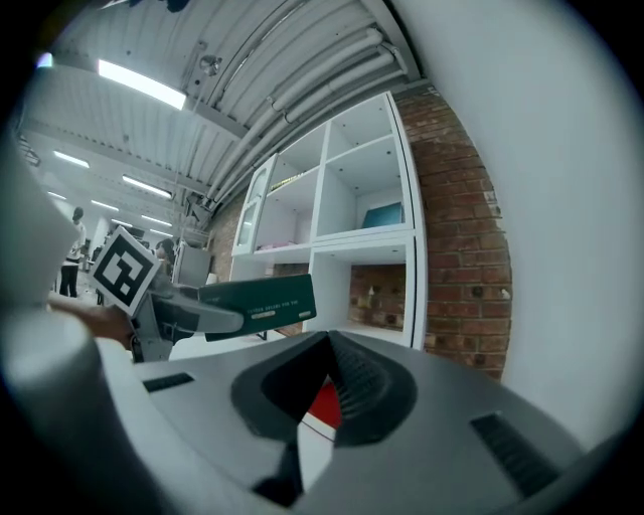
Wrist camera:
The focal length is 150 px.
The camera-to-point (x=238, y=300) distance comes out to 17.3 cm.
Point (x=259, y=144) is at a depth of 135.0 cm.
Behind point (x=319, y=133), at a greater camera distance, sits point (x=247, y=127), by 82.3 cm.
